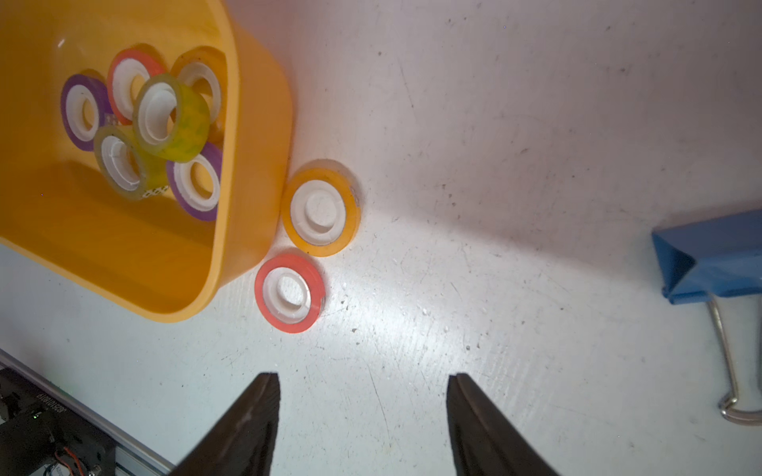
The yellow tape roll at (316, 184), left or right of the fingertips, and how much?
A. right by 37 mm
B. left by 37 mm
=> B
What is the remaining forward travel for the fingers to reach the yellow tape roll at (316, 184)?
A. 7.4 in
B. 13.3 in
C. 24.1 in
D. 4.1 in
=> D
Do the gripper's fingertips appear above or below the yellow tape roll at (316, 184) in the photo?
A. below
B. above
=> A
